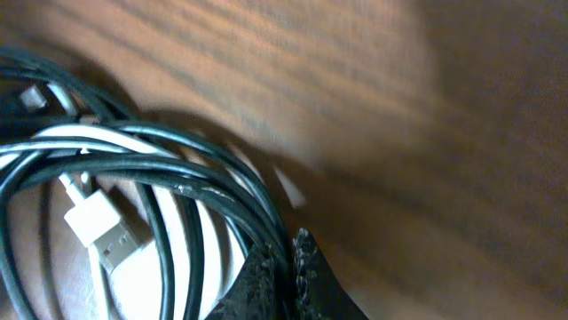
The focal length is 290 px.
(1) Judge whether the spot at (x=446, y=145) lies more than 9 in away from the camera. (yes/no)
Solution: no
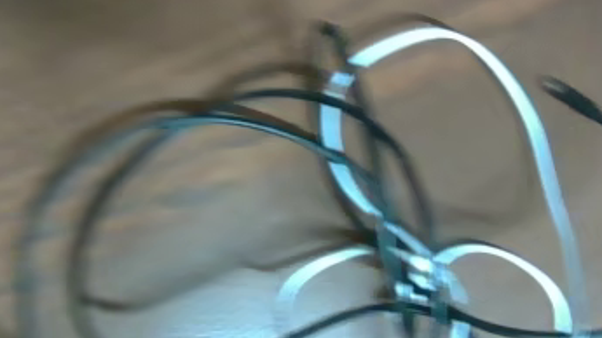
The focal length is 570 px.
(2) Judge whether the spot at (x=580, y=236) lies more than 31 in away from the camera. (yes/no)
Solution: no
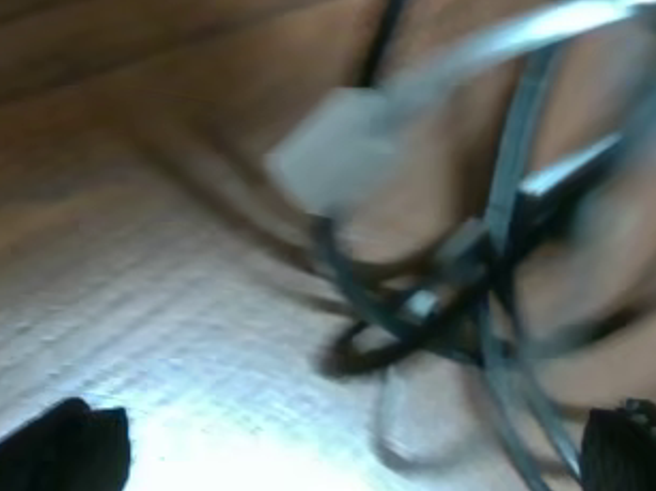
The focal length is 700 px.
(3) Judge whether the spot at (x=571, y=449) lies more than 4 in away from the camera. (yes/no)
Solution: yes
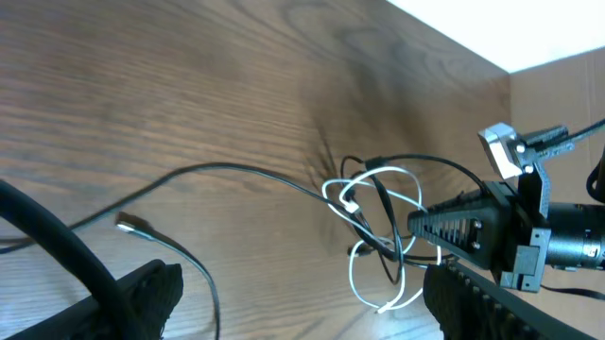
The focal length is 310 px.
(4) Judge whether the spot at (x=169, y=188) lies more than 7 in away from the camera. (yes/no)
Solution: yes
